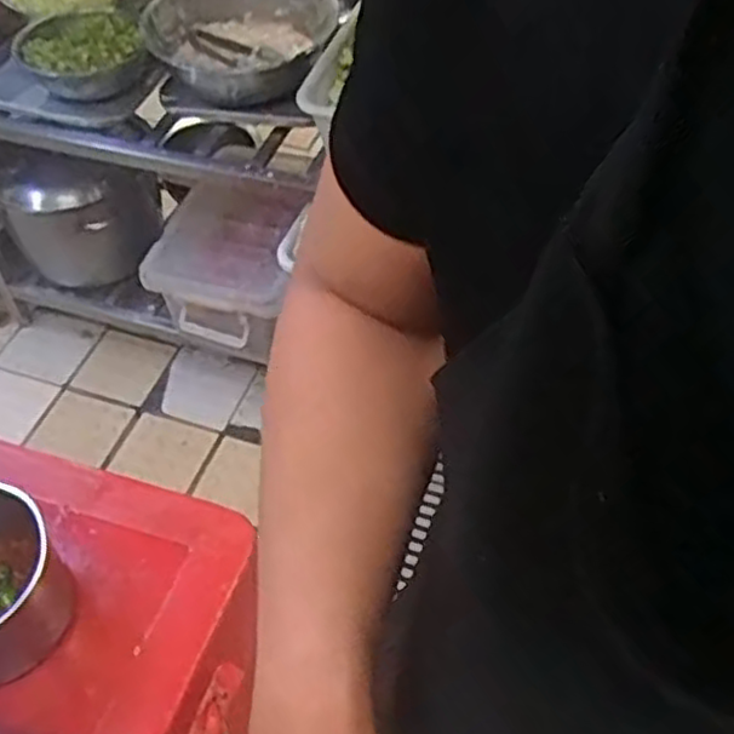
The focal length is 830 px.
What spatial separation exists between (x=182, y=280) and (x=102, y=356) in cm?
35.5

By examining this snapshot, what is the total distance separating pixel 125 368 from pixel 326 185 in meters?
1.516

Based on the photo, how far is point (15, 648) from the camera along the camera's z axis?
2.846 ft

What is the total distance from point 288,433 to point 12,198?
1401 millimetres

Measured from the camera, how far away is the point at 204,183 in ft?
5.458

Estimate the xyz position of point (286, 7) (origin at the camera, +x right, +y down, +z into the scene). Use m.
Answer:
(-0.150, -0.653, 1.568)

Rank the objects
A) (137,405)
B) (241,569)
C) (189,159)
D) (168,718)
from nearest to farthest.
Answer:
(168,718)
(241,569)
(189,159)
(137,405)

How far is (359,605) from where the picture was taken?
0.378m

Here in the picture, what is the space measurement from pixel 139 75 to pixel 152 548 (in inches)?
36.41

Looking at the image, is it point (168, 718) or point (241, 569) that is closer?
point (168, 718)

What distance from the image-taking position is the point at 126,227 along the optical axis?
1.704m

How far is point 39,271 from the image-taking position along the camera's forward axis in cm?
178.9

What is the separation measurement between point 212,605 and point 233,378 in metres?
0.939

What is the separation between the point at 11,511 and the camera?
94.2 centimetres

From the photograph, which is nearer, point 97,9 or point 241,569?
point 241,569

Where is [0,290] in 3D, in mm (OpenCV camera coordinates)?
(-864, -180, 1940)

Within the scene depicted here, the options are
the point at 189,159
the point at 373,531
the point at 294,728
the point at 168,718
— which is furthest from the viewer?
the point at 189,159

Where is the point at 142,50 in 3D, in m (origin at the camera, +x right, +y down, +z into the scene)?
(-0.402, -0.561, 1.510)

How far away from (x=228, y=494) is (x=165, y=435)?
0.195 m

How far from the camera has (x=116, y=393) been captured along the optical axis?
1786 mm

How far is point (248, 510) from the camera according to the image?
1.602 metres

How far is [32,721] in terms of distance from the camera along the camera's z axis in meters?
0.817
